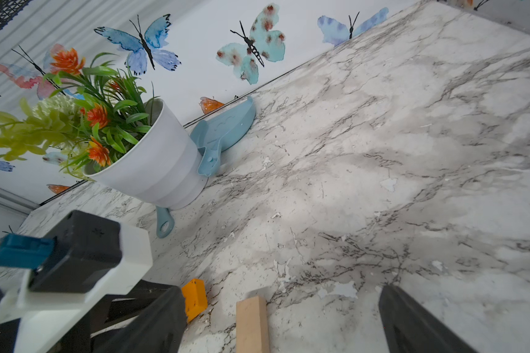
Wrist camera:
[INFO] the teal brush handle at x=164, y=223 L/R: left
[INFO] the teal brush handle at x=164, y=223 distance along gripper axis: 19.8 cm
